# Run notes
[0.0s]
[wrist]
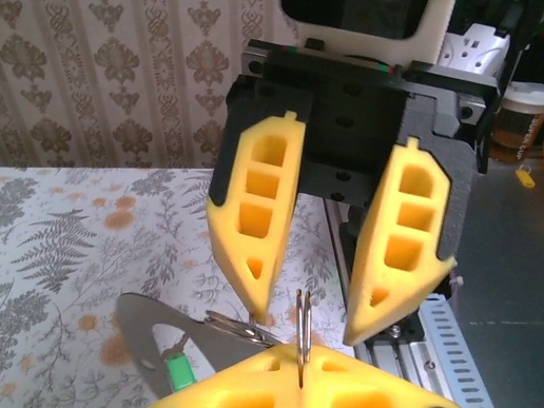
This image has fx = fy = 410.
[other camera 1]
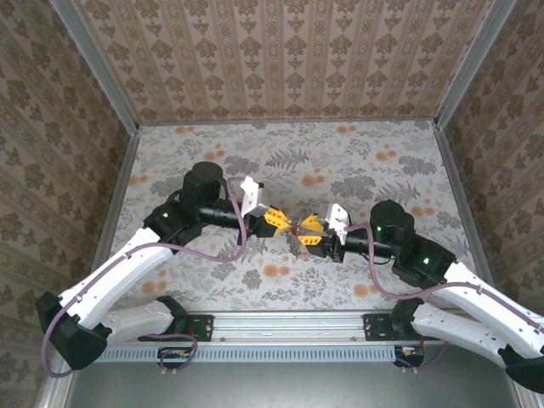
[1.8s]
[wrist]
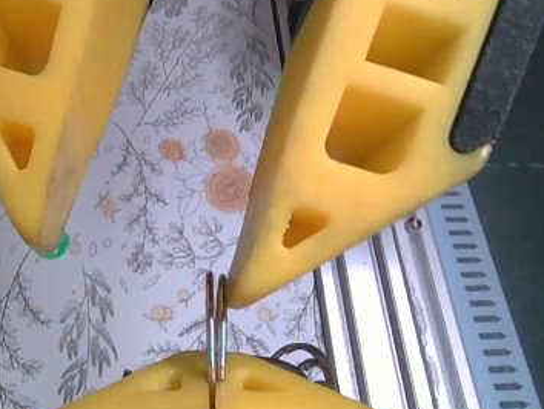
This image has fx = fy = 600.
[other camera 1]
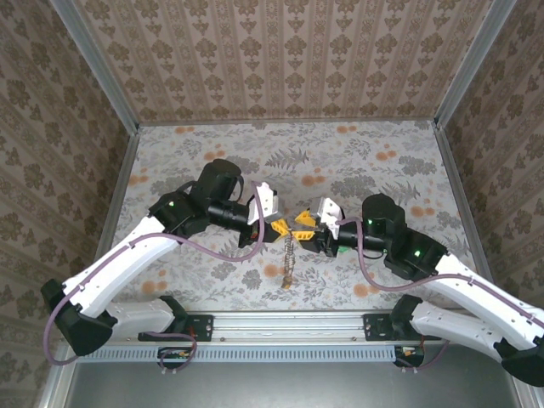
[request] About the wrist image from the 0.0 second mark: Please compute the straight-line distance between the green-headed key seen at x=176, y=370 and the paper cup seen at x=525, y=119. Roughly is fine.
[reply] 69 cm or so.
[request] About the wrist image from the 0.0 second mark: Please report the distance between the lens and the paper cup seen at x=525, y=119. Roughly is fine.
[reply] Around 70 cm.
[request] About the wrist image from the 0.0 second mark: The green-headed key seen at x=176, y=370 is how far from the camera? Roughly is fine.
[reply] About 42 cm.
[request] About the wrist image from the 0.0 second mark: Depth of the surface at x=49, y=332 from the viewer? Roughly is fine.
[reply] Looks like 46 cm.
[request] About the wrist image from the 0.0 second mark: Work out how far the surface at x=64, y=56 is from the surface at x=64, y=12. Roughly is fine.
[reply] 7 cm
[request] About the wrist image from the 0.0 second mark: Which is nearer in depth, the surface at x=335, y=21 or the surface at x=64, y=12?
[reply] The surface at x=335, y=21 is closest.
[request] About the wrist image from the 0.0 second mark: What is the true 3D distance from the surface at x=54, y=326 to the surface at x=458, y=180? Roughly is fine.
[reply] About 48 cm.
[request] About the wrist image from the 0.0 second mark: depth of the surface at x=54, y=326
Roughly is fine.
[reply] Roughly 47 cm from the viewpoint.
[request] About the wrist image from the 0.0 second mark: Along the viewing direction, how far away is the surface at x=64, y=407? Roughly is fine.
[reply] 39 cm from the camera.
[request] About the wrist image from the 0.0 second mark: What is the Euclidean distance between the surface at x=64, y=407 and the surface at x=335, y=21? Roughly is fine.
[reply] Straight line: 43 cm.
